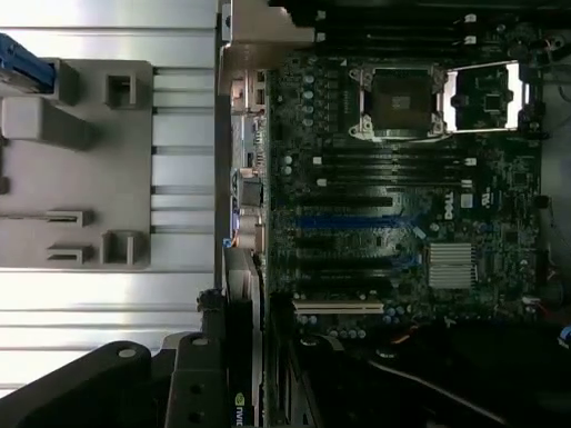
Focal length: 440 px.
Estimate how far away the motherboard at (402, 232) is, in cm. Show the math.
Real size ≈ 25.7 cm
Opposite edges: (401, 62), (403, 325)
Apparent size = √((403 − 401)² + (325 − 62)²) = 263 px
Distance = focal length × real size ÷ apparent size = 440 × 25.7 ÷ 263 = 43.0 cm
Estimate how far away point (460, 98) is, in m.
0.423
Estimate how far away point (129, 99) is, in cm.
41.8
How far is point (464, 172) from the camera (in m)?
0.424
